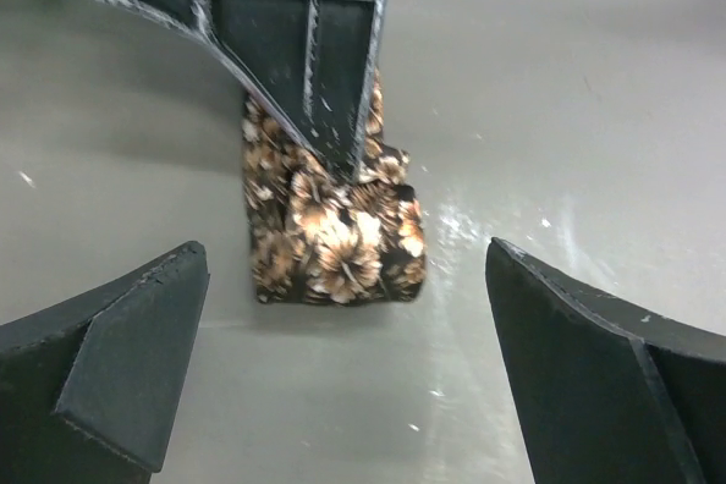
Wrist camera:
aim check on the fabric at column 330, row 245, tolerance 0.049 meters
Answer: Yes.
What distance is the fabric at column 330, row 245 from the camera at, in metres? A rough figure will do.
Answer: 0.18 meters.
